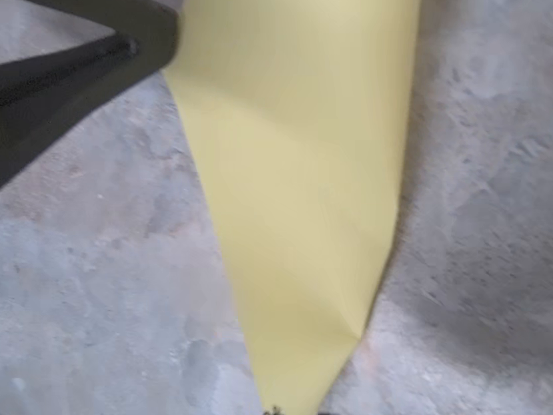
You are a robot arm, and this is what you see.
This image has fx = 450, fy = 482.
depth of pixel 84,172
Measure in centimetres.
18.7 cm
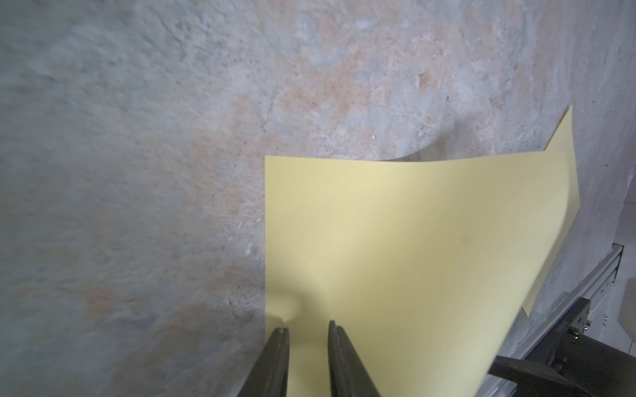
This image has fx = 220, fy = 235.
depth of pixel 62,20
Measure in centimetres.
5.0 cm
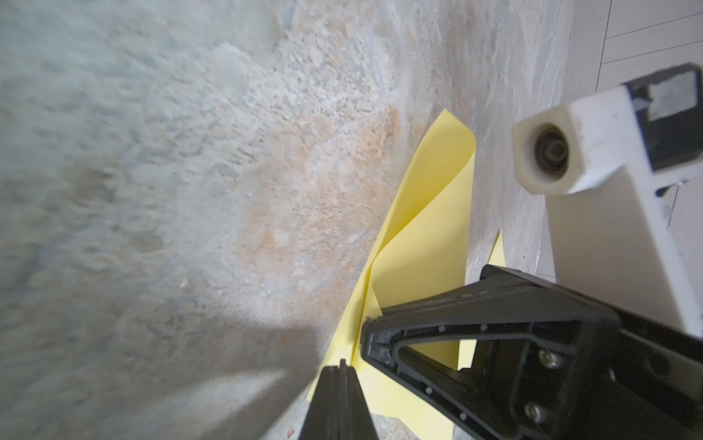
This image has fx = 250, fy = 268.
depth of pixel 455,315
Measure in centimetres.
10.2 cm
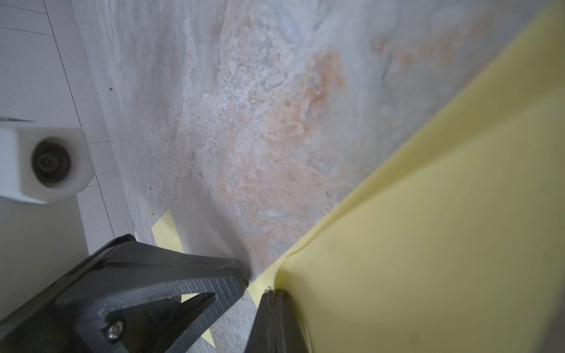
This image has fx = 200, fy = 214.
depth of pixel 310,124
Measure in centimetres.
6.5 cm
